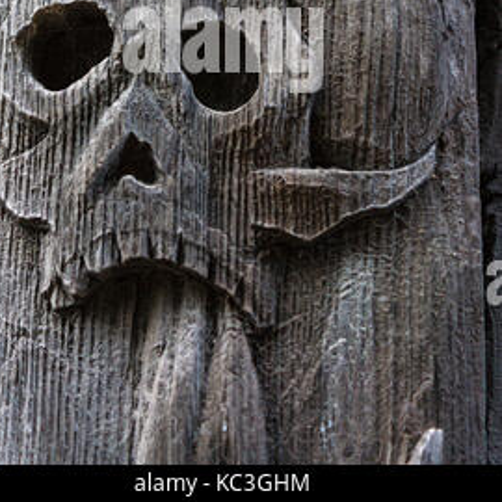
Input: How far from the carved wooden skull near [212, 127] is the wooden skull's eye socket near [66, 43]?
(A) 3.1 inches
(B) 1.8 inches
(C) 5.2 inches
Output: A
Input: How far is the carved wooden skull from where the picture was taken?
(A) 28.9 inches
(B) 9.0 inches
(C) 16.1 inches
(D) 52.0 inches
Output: A
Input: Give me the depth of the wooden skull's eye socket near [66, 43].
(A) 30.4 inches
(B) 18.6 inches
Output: A
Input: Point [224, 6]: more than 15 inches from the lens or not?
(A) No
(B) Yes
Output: B
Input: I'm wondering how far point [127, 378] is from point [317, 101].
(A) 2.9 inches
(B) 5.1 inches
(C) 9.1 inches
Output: B
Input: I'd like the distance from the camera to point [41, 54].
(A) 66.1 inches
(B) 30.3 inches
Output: B
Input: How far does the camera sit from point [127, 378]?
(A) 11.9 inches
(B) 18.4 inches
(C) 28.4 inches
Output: C
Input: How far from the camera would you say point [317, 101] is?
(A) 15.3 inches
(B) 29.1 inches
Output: B
